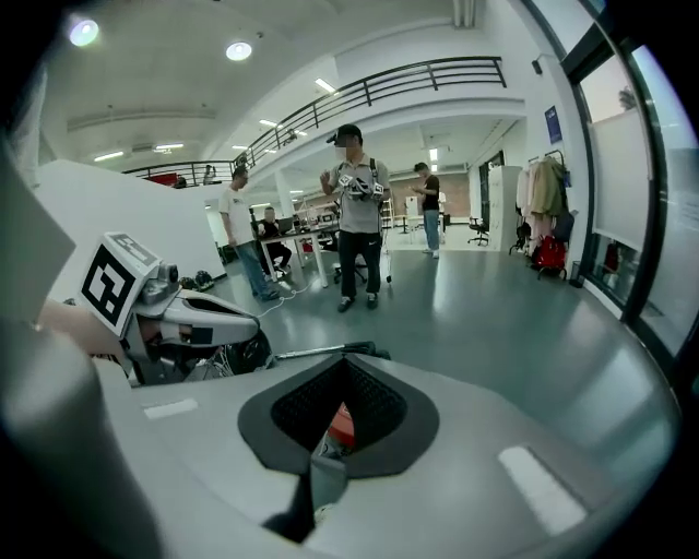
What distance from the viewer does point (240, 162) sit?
4.046 metres

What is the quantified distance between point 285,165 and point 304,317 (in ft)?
11.812

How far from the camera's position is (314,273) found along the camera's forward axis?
2.679m

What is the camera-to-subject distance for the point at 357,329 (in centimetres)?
125.2

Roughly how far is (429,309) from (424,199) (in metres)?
1.847

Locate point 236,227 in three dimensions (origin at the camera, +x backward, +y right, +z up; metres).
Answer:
(-1.642, -1.280, 0.544)

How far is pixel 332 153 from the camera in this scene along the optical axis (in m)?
3.095

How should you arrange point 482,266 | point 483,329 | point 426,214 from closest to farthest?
1. point 483,329
2. point 482,266
3. point 426,214

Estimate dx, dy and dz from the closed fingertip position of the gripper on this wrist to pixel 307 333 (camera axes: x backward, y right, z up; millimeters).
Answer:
(-1179, -327, -425)

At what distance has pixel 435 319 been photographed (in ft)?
3.884

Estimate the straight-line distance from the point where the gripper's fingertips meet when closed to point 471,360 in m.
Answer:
1.073

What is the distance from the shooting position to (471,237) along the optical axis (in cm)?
385.1

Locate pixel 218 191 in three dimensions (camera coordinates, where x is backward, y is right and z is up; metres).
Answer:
(-4.066, -4.053, 2.623)

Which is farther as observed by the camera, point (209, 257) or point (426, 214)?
point (209, 257)

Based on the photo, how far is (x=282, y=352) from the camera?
111.6 cm

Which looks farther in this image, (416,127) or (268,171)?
(268,171)

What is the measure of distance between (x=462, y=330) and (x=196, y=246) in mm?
4649

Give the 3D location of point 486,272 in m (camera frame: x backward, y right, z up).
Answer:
(-1.685, 1.702, 0.033)

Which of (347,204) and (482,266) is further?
(482,266)

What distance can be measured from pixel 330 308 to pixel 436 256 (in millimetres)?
1914

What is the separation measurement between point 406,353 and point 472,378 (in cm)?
40.7

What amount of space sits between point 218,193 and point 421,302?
609.7cm

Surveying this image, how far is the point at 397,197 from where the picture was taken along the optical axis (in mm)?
5976

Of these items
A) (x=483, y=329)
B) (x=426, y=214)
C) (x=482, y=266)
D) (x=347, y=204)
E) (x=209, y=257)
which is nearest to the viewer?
(x=483, y=329)

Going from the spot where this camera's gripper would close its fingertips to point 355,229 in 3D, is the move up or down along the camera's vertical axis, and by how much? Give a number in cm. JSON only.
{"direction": "up", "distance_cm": 42.8}

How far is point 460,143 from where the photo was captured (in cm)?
291.9

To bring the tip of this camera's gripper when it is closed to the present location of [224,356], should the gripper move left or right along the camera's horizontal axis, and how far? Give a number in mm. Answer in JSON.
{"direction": "left", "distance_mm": 717}
